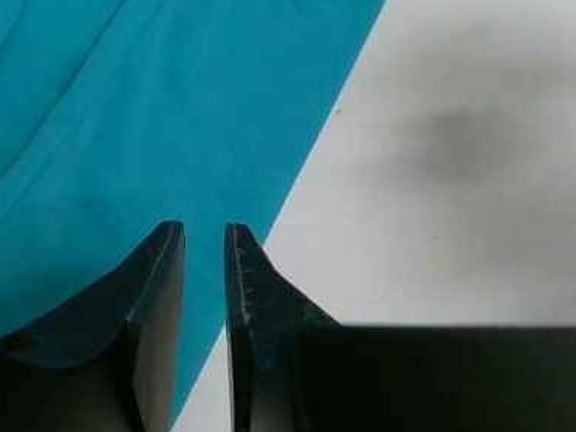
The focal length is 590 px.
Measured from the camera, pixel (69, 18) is 0.191 metres away.
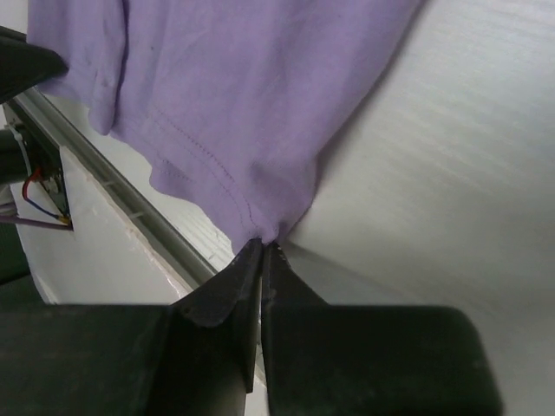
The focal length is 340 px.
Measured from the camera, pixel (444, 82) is 0.088 metres away.
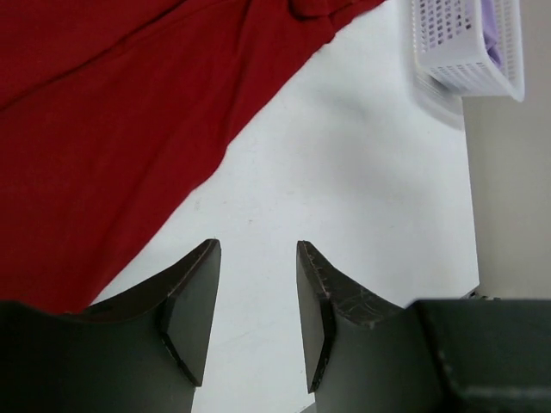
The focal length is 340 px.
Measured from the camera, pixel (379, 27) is 0.458 metres away.
